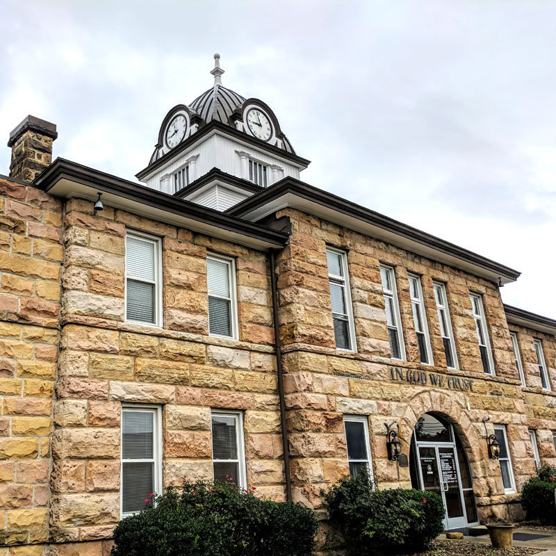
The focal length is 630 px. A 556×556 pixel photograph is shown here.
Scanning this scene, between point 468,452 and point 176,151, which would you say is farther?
point 176,151

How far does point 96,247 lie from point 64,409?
291 centimetres

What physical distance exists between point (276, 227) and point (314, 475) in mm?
5489

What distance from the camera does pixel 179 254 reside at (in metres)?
12.4

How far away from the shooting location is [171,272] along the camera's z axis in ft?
39.6

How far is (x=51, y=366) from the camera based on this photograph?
10.1 metres

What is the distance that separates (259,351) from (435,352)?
5.66 meters

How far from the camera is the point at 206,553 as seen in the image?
8953 mm

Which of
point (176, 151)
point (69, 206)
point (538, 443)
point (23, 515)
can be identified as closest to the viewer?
point (23, 515)

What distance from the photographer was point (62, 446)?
963 centimetres

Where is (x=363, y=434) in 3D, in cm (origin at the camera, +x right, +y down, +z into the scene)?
(189, 346, 1384)

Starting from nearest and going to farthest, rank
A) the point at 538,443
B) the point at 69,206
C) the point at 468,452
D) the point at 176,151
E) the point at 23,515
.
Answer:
1. the point at 23,515
2. the point at 69,206
3. the point at 468,452
4. the point at 538,443
5. the point at 176,151

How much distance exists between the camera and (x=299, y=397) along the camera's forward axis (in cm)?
1273

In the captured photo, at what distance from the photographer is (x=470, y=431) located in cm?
1650

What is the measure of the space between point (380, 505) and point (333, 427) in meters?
1.78

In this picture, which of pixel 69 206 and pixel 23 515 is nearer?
pixel 23 515

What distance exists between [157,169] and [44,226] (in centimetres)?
1622

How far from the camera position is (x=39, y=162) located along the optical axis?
12328mm

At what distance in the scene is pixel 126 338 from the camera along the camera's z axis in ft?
35.9

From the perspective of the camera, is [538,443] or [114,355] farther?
[538,443]

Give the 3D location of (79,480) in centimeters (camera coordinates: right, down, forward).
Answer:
(-305, 312, 965)

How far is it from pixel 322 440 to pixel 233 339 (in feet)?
8.91

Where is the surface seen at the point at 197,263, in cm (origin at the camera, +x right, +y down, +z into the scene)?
(-163, -29, 1260)
